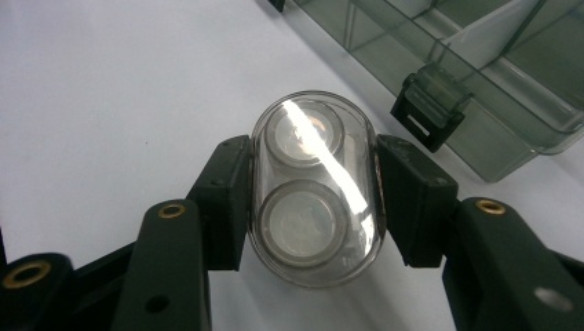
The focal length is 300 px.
| pixel (420, 82) vs pixel (491, 231) nearer | pixel (491, 231) |
| additional distance pixel (116, 203) beyond pixel (521, 149) | 29 mm |
| Distance (pixel (420, 82), pixel (347, 317)) | 92 mm |
| depth at pixel (362, 228) | 82 mm |
| distance camera to pixel (347, 317) | 106 mm |
| pixel (397, 228) observed depth | 84 mm |
